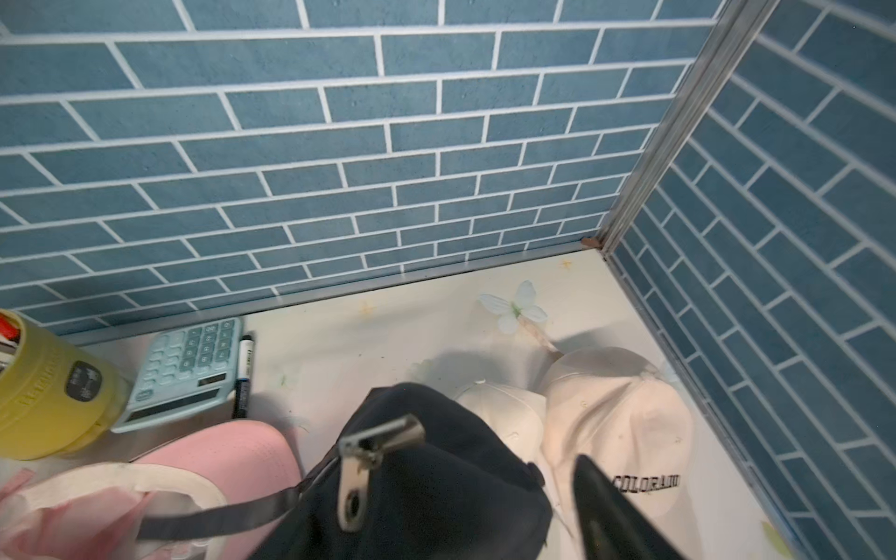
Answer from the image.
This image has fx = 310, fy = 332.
lateral correction for the metal buckle: left
distance from camera to the metal buckle (mm): 80
